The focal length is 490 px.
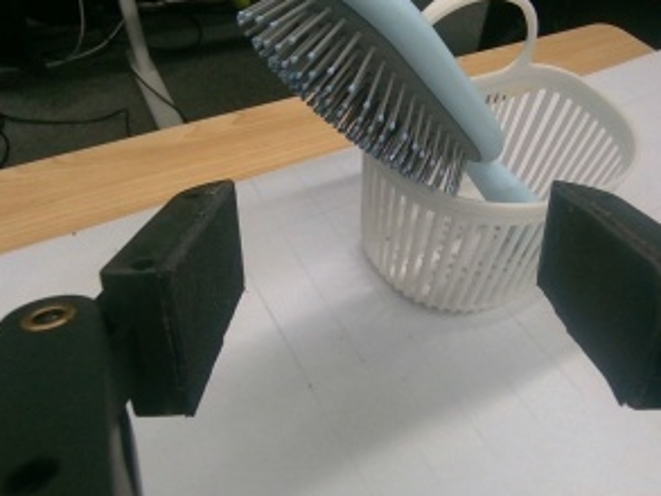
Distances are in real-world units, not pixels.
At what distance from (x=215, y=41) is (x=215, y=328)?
5.953 ft

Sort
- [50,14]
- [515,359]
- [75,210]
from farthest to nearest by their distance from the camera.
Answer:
[50,14] > [75,210] > [515,359]

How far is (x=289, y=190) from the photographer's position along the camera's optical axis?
0.330m

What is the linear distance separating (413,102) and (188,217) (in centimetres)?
10.0

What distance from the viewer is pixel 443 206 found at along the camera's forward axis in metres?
0.205

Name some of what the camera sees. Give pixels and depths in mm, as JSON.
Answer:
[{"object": "bristles", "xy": [364, 84], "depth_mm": 160}]

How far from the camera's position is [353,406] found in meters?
0.238

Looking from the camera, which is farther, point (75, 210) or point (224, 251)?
point (75, 210)

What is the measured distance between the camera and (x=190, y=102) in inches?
58.62

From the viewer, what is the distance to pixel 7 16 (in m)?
1.282

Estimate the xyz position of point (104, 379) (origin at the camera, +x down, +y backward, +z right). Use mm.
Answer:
(16, -63, -28)

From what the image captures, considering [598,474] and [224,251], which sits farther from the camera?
[598,474]

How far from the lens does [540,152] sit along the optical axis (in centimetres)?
29.5

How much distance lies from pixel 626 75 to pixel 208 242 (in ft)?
1.619

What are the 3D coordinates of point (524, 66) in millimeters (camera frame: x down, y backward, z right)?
(-101, -263, 108)

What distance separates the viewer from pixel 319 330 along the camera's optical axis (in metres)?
0.265

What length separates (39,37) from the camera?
5.246 feet

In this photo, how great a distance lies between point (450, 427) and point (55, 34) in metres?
1.817
